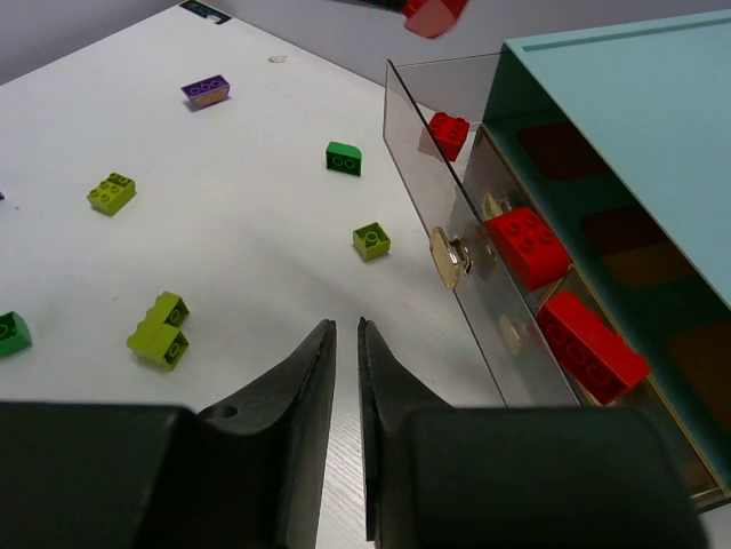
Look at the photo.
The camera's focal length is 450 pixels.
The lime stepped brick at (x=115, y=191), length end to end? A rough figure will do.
It's about 5 centimeters long.
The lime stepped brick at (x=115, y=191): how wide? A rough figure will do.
roughly 4 centimeters
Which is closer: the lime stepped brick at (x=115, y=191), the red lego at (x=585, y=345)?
The red lego is in front.
